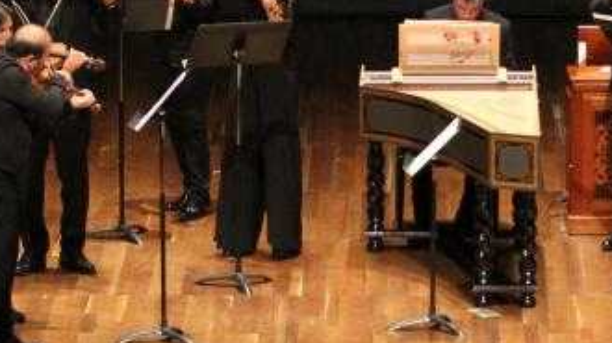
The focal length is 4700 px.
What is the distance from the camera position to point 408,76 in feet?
59.1

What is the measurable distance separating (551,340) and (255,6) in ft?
8.46

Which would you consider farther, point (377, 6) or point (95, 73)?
point (377, 6)

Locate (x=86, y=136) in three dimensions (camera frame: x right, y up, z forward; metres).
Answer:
(-0.84, 0.13, 17.95)

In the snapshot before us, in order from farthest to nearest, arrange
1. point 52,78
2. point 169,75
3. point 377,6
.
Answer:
point 377,6 > point 169,75 > point 52,78

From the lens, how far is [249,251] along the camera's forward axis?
60.1 ft

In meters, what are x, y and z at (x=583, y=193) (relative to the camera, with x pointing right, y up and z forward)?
(1.11, -0.09, 18.88)

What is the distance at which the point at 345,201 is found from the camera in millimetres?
19879

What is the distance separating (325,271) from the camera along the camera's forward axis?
18124 mm

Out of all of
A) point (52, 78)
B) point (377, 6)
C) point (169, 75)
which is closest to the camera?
point (52, 78)

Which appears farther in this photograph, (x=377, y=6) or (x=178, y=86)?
(x=377, y=6)

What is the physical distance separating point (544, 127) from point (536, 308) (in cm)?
484

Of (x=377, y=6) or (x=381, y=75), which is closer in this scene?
(x=381, y=75)

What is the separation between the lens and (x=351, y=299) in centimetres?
1747

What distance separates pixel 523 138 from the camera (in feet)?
54.9

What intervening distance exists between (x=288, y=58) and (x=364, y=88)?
1.44 feet

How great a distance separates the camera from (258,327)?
666 inches

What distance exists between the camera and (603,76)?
61.5 feet

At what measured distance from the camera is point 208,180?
64.2ft

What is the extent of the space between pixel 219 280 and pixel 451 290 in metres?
0.89

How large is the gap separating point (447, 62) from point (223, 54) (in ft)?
4.32

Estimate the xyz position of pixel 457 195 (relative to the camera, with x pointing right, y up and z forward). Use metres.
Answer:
(0.64, -0.10, 20.00)

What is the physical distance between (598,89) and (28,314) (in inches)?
108
